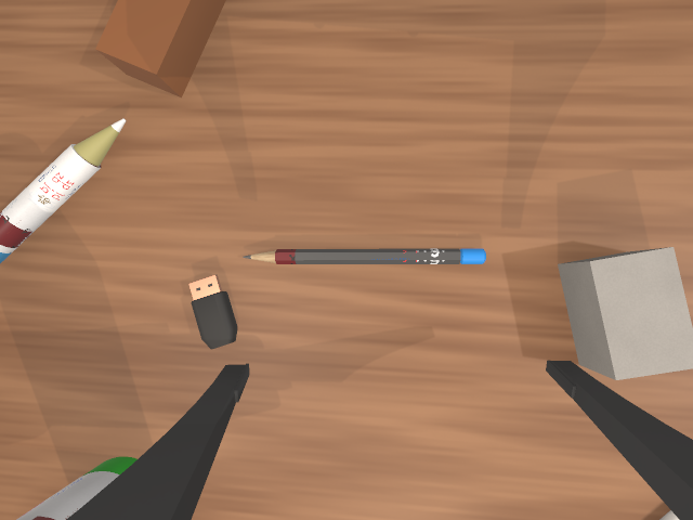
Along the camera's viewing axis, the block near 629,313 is 150 millimetres out.
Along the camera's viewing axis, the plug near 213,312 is 181 millimetres out.
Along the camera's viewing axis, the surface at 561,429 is 176 millimetres out.
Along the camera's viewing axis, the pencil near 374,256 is 180 millimetres out.
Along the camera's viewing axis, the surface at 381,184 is 188 millimetres out.
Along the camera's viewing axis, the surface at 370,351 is 185 millimetres out.
